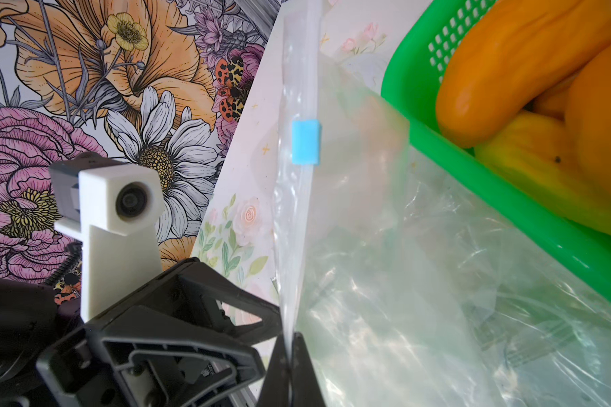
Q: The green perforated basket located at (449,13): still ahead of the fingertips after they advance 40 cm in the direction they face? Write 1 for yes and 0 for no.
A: 0
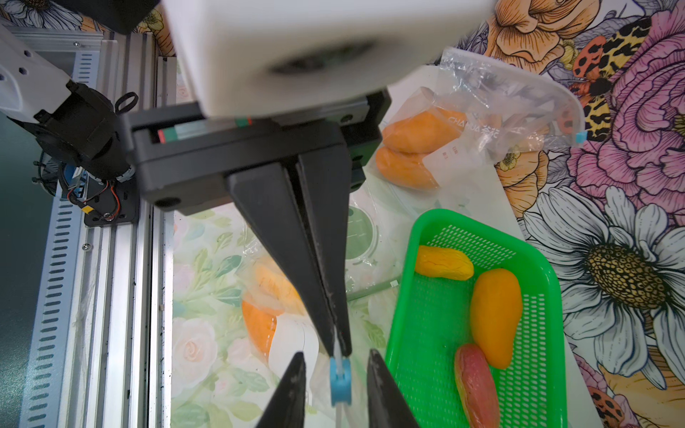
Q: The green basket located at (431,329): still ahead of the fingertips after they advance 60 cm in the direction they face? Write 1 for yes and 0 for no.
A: 0
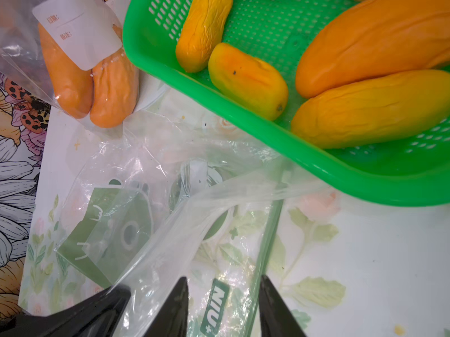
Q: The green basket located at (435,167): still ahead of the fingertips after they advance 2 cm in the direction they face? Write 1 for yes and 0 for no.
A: 1
